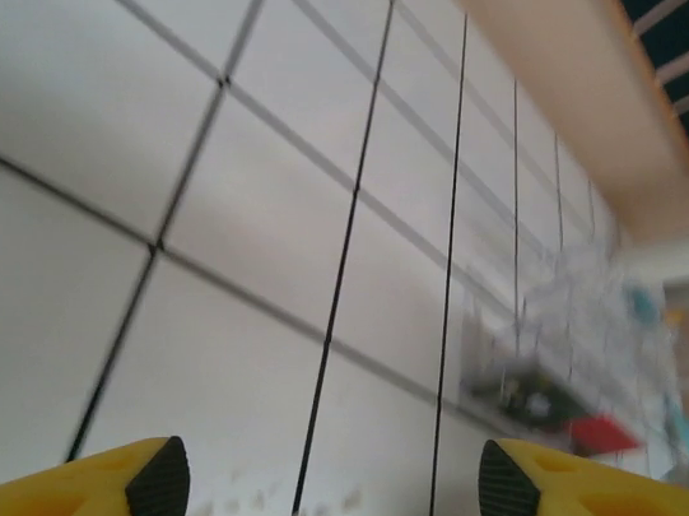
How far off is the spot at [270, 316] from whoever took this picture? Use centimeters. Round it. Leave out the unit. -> 23
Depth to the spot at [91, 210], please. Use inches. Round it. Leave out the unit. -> 7
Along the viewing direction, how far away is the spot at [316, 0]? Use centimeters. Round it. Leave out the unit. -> 33
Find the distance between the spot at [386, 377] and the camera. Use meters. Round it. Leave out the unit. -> 0.28
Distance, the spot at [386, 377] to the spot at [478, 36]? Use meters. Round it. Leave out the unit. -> 0.40
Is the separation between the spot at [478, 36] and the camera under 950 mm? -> yes
